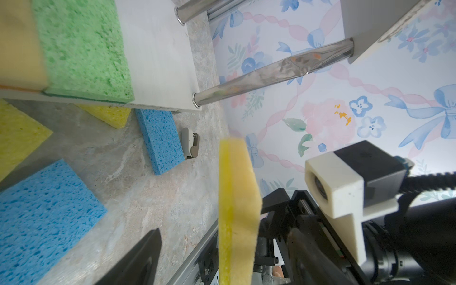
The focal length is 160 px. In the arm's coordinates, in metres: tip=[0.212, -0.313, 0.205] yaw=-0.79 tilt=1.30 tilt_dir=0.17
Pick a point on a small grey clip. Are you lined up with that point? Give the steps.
Small grey clip: at (189, 143)
Spot straight below the gripper: (71, 231)
Gap right in the image: about 0.161 m
Gap up in the image: about 0.163 m
Image right, in the arm's axes = (cos(yaw), sin(yaw)) = (cos(-0.79), sin(-0.79)) = (0.704, -0.710)
Image up, in the arm's axes = (-sin(yaw), cos(yaw)) = (0.710, 0.704)
Move = gap right * image right + gap up * image up = 0.161 * (0.704, -0.710) + 0.163 * (0.710, 0.704) = (0.229, 0.000) m
Target = tip + move = (0.212, -0.313) + (0.229, 0.000) = (0.441, -0.313) m
Length of the move = sqrt(0.229^2 + 0.000^2) = 0.229 m
Lined up (within 0.02 m)? 0.229 >= 0.02, so no
